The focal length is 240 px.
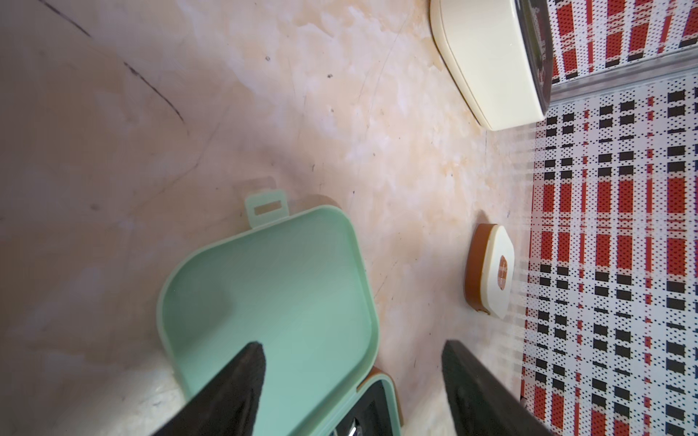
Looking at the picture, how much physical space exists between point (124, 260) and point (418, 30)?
0.26m

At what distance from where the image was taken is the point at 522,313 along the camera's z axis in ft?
1.80

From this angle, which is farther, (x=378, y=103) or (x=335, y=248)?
(x=378, y=103)

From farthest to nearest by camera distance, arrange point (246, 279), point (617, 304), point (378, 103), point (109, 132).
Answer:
point (617, 304)
point (378, 103)
point (246, 279)
point (109, 132)

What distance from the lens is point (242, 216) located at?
116mm

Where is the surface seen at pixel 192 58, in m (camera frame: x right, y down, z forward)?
(-0.065, -0.061, 0.101)

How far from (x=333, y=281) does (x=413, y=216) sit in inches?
3.99

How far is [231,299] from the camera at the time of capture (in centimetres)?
11.1

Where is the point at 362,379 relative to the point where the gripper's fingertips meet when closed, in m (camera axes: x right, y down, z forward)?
(0.008, 0.047, 0.060)

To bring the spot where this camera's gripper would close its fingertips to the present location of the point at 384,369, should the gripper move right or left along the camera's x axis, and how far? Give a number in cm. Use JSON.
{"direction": "right", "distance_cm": 2.7}

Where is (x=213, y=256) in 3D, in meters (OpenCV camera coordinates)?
(-0.060, 0.017, 0.106)

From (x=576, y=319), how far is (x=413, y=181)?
641 mm

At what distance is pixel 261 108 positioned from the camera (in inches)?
4.78

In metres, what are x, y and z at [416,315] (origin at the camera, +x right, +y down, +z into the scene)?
(0.062, 0.088, 0.230)

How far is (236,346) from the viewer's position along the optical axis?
113 mm

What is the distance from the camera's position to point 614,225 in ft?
1.80

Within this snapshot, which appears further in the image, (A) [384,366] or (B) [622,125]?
(B) [622,125]

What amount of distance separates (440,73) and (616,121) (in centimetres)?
61.6

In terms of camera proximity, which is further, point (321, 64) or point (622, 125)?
point (622, 125)

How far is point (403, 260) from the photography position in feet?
0.69

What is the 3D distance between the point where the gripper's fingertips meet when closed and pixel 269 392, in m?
0.06

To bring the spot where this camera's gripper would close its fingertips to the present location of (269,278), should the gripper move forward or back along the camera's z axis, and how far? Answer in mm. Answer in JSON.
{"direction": "forward", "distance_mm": 29}

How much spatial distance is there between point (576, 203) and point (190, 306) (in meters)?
0.80

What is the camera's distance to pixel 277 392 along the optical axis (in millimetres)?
126

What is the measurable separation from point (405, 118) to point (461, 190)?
0.426ft

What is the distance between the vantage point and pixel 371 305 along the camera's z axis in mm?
174

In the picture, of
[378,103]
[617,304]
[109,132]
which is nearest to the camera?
[109,132]
